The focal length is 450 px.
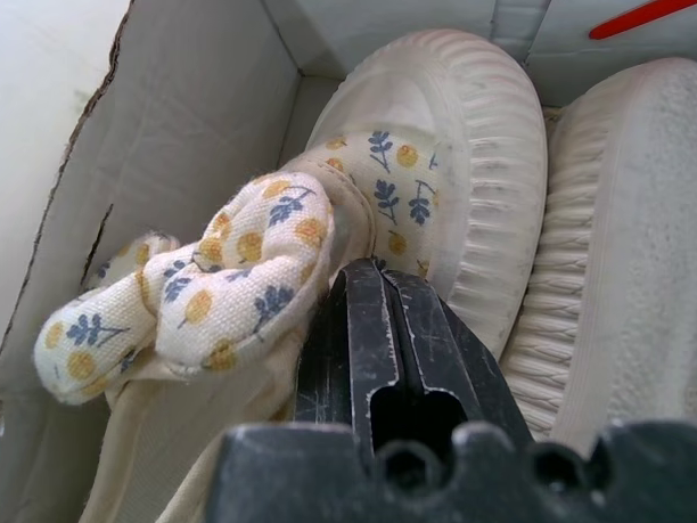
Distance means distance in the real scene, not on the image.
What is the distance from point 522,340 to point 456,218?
3.0 cm

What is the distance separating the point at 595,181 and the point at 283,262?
73 mm

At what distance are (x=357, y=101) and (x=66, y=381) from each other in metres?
0.091

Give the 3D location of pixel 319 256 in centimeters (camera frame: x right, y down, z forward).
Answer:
(-0.5, -0.1, 7.3)

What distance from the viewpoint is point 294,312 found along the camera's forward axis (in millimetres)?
68

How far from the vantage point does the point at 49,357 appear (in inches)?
3.06

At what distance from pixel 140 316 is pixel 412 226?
6.0 cm

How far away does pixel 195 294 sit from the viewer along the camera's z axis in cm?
6.8

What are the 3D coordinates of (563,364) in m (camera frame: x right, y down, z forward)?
(0.043, 0.021, 0.090)

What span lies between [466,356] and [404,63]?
0.266ft

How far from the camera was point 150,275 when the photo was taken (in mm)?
79

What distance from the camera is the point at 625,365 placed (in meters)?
0.086

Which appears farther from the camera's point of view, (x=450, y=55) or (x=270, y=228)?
(x=450, y=55)

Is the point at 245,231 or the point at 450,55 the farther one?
the point at 450,55

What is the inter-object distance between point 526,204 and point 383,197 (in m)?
0.032

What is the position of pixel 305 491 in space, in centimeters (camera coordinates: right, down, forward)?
(-0.4, 2.2, 4.3)

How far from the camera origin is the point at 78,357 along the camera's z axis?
0.251 ft

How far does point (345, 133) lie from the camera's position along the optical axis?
111 mm

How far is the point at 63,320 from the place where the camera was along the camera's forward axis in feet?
0.262

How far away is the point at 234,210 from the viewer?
0.083m

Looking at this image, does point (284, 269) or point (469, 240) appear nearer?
point (284, 269)
